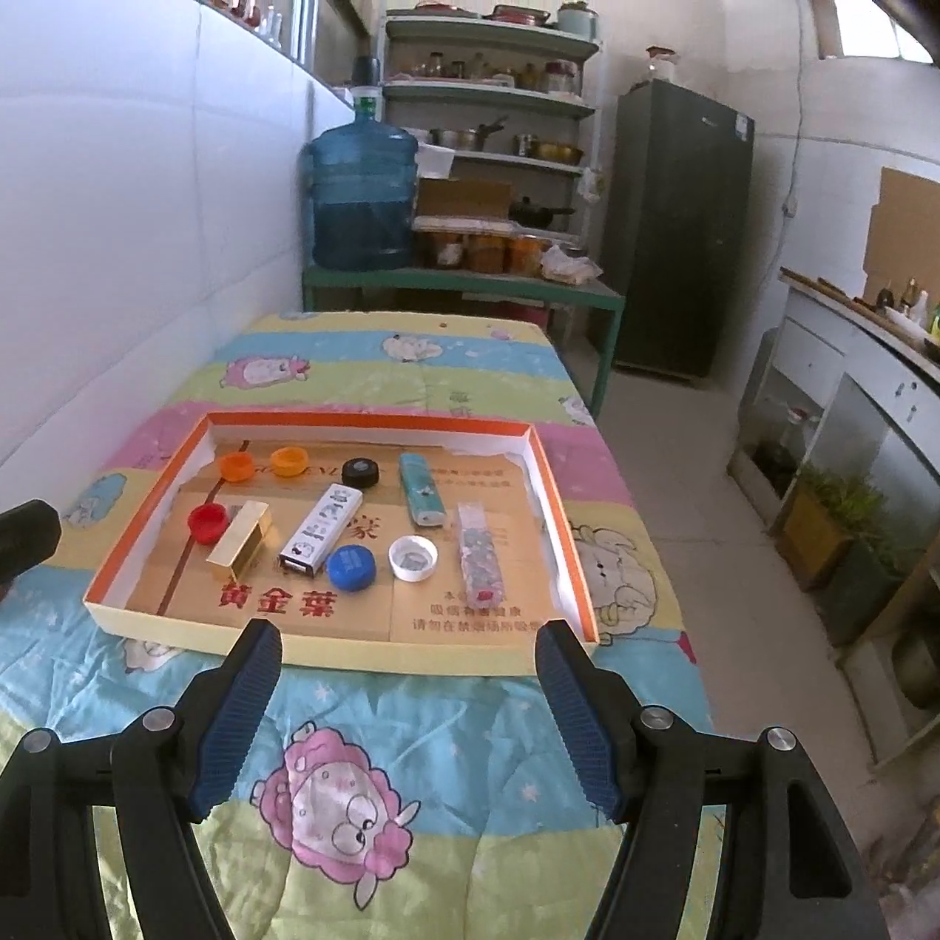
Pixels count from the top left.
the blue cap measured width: 3 cm
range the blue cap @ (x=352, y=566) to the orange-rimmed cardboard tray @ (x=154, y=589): 14 cm
